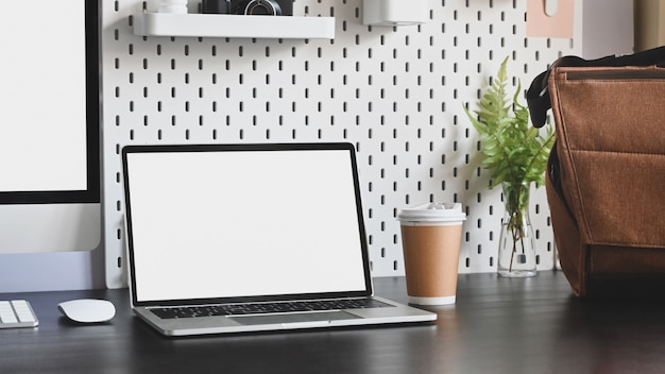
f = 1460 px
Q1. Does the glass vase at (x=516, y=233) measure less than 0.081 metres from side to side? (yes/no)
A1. yes

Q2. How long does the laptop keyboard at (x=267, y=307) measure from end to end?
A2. 0.27 metres

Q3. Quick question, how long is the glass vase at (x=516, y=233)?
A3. 0.13 metres

